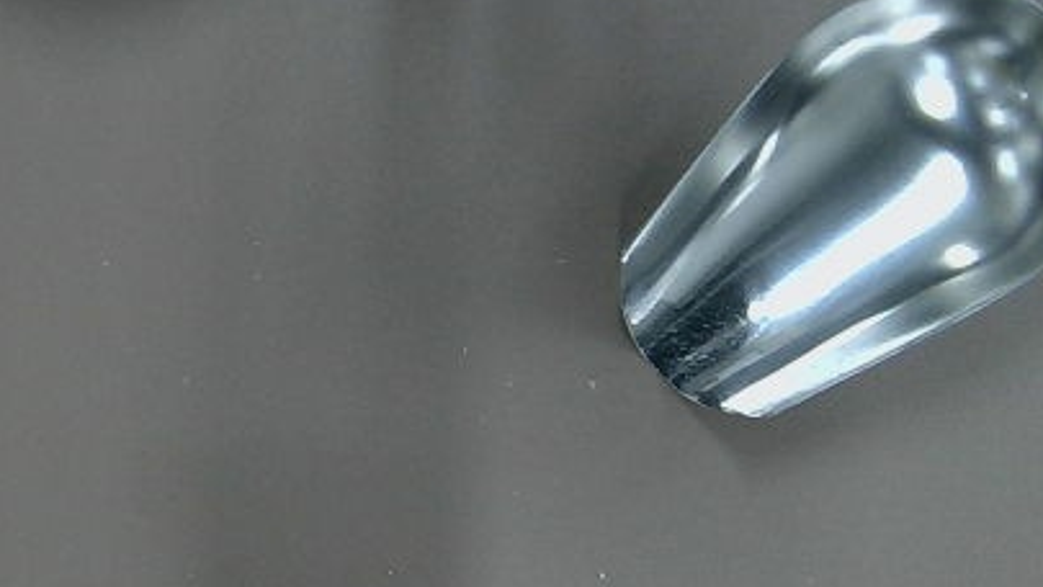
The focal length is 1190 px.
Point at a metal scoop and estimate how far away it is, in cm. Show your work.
Pixel: (918, 158)
Edge pixels: (843, 9), (991, 300)
Size in the image = sqrt((991 - 843)**2 + (300 - 9)**2) = 326 px
Actual size ~ 9.8 cm
Depth = focal length * actual size / size in the image = 1190 * 9.8 / 326 = 35.8 cm
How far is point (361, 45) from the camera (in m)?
0.419
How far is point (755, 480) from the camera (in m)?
0.386
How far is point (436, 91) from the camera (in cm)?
41.3
